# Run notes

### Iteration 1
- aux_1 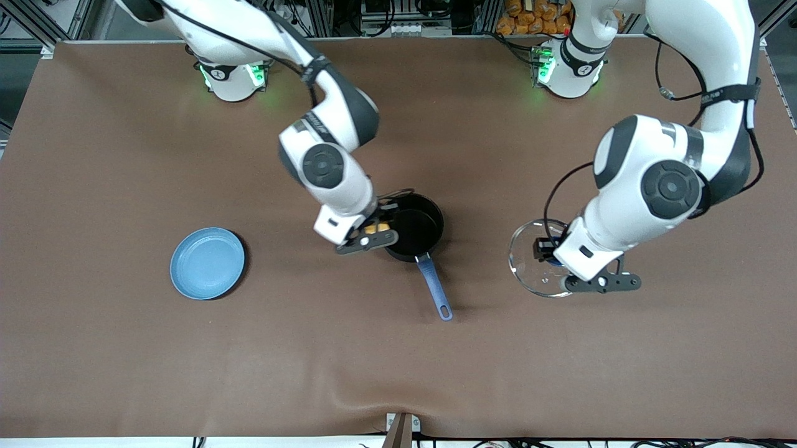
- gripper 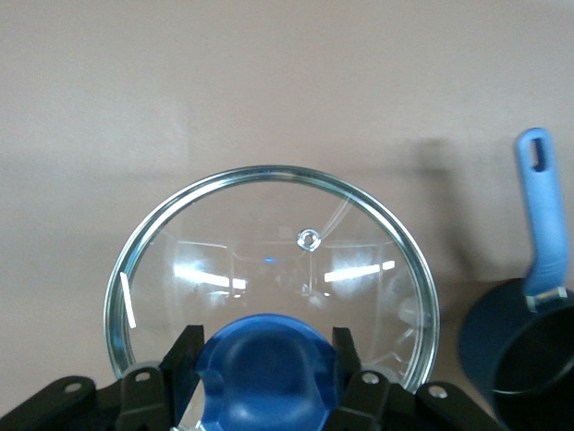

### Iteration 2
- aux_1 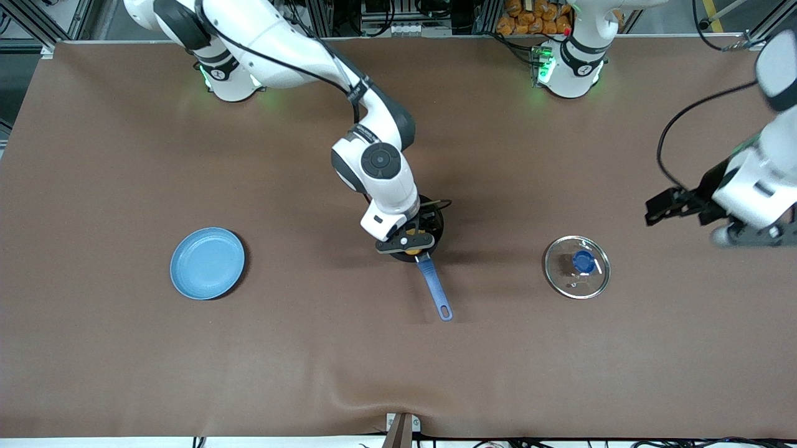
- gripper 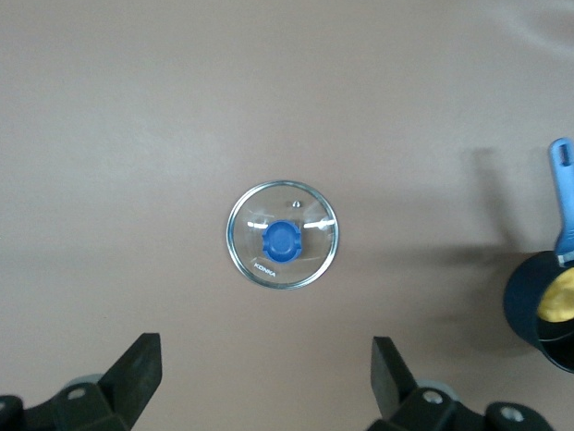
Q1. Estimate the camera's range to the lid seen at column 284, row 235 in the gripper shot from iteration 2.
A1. 19.8 inches

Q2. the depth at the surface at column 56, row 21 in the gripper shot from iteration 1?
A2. 14.4 inches

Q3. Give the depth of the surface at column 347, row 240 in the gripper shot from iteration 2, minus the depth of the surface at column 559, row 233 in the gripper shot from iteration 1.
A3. 10.1 inches

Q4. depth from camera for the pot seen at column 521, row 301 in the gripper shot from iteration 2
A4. 20.7 inches

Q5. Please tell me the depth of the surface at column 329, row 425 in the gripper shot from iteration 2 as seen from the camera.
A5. 23.4 inches

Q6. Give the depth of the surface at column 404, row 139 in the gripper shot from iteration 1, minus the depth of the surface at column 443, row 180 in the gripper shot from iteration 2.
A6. -6.6 inches

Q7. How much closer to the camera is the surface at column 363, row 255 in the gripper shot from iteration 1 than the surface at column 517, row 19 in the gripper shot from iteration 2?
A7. 8.3 inches

